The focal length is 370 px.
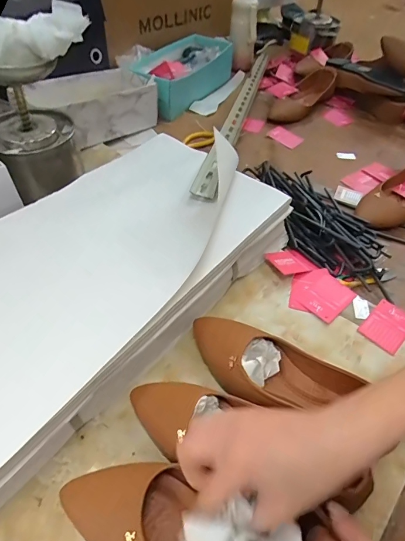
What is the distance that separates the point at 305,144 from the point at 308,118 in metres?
0.10

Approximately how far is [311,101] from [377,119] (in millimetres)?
170

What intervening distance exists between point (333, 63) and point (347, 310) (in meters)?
0.77

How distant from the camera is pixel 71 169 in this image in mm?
632

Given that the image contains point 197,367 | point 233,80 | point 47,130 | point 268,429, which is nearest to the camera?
point 268,429

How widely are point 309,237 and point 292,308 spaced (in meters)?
0.14

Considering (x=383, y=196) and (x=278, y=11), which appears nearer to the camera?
(x=383, y=196)

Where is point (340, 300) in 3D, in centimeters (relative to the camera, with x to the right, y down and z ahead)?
(19.4, 4.2, 51.3)

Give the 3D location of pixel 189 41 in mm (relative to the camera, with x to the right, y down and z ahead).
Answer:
(-34, -601, 961)

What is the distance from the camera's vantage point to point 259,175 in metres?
0.69

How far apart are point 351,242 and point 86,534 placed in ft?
1.61

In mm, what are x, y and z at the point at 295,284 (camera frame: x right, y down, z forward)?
(134, 21, 528)

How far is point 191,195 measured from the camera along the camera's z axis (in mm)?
515

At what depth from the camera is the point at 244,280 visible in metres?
0.53

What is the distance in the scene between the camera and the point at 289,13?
49.00 inches

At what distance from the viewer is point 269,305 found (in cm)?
50.7

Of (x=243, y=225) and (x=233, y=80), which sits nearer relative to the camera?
(x=243, y=225)

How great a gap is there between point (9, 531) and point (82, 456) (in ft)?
0.27

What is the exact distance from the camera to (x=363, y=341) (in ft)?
1.56

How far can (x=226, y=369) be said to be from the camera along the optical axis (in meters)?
0.41

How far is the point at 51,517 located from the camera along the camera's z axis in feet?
1.14

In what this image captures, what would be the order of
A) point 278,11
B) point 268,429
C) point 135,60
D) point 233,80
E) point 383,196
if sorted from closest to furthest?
point 268,429, point 383,196, point 135,60, point 233,80, point 278,11

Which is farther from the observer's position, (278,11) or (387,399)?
(278,11)
